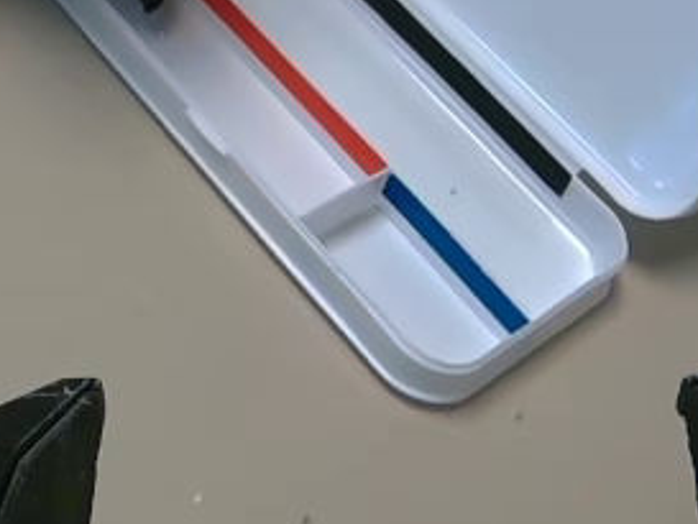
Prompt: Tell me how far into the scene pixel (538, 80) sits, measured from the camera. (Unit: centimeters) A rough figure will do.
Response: 30cm

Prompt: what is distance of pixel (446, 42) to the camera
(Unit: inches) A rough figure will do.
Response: 12in

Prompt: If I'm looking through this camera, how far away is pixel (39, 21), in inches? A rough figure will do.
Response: 12in

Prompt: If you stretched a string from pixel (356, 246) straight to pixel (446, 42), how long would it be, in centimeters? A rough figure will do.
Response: 8cm

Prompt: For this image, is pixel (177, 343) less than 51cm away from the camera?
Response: yes

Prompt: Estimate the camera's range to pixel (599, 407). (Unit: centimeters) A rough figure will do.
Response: 27cm

